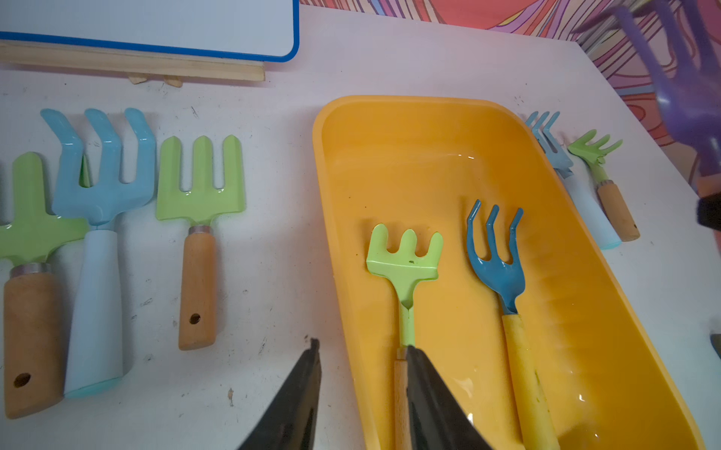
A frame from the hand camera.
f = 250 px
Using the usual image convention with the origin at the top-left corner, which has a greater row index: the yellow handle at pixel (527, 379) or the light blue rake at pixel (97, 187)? the yellow handle
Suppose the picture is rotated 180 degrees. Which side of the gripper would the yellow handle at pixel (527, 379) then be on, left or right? left
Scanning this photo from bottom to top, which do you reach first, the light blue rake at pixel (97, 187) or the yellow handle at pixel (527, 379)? the yellow handle
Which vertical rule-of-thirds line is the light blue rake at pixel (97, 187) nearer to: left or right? left
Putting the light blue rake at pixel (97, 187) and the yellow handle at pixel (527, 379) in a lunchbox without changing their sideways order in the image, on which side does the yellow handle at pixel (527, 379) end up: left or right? right
